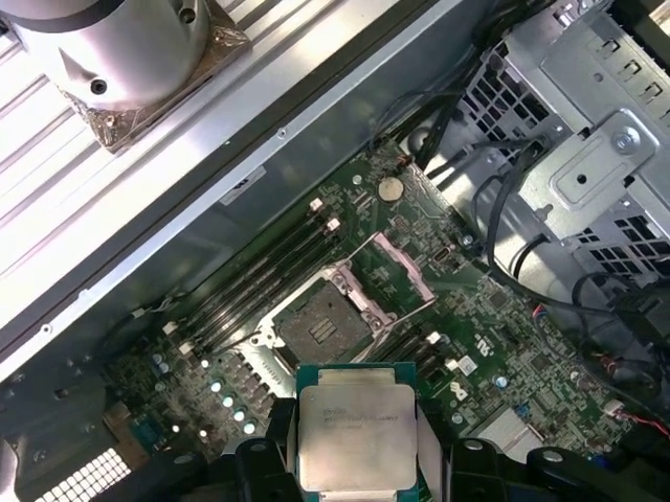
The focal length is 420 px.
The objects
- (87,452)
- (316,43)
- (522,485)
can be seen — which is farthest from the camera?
(316,43)

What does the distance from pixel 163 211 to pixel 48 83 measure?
11.81 inches

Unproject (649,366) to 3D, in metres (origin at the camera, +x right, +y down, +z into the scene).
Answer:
(0.235, 0.082, 0.304)

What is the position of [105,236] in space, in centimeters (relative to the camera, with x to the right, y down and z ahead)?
(-19.9, -1.6, 36.1)

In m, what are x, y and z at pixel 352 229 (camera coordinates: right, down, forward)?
(0.016, -0.021, 0.335)

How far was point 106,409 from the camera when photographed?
30.5 centimetres

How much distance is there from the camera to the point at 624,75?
256mm

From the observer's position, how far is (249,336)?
0.325 meters

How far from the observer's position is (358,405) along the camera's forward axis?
6.01 inches

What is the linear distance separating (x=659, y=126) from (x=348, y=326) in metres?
0.244

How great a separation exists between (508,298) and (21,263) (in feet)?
1.365

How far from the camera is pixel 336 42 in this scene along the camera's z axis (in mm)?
369

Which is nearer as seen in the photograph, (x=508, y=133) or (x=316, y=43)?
(x=508, y=133)

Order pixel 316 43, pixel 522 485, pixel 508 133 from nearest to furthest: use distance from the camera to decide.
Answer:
1. pixel 522 485
2. pixel 508 133
3. pixel 316 43

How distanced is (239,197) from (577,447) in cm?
31.5

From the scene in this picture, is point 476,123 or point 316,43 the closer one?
point 476,123

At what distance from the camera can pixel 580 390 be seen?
12.71 inches

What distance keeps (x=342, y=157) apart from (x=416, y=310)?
134 mm

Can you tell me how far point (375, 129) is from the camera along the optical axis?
1.017ft

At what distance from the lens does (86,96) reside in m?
0.337

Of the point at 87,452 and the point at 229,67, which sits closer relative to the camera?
the point at 87,452

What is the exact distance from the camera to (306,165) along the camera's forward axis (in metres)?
0.279

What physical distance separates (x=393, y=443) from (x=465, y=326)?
195 millimetres
